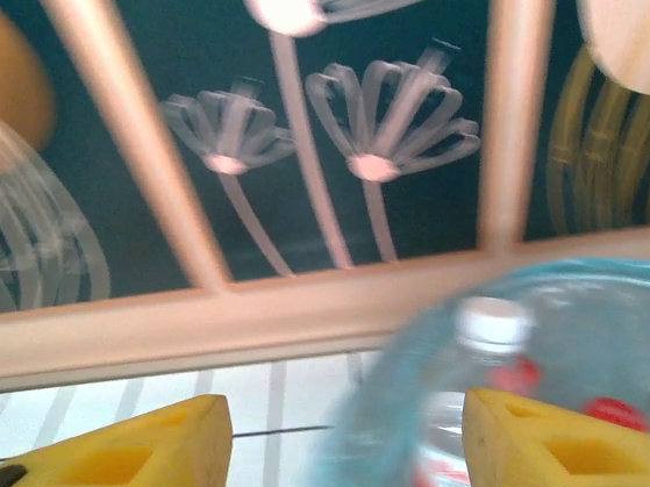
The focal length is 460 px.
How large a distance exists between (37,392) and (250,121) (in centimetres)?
50.8

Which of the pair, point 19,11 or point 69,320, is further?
point 69,320

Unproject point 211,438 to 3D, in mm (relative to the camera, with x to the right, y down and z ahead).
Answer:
(-20, 35, 82)

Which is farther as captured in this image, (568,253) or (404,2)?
(568,253)

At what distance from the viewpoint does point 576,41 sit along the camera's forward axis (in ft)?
1.268

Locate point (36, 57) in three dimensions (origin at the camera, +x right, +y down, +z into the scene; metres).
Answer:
(-0.245, -0.158, 0.393)

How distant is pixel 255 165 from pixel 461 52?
0.716ft

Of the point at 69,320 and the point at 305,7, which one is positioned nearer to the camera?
the point at 305,7

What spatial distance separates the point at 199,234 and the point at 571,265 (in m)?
0.380

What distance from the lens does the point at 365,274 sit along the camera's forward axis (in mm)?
566

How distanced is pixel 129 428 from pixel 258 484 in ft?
1.570

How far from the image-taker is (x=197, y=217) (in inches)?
19.94

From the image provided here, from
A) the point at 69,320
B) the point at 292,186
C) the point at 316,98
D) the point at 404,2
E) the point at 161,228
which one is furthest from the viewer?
the point at 69,320

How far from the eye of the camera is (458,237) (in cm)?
52.9

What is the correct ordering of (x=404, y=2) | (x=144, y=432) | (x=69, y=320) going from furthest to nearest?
(x=69, y=320), (x=404, y=2), (x=144, y=432)

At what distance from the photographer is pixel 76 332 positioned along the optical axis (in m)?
0.632

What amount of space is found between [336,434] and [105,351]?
546mm

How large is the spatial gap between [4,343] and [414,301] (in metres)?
0.572

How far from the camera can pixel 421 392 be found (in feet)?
0.772

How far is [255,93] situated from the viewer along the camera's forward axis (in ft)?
1.363

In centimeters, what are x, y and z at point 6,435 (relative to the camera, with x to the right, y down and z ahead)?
(-41.5, 25.0, 60.0)

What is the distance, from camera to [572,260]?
29.9 centimetres

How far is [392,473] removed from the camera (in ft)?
0.705
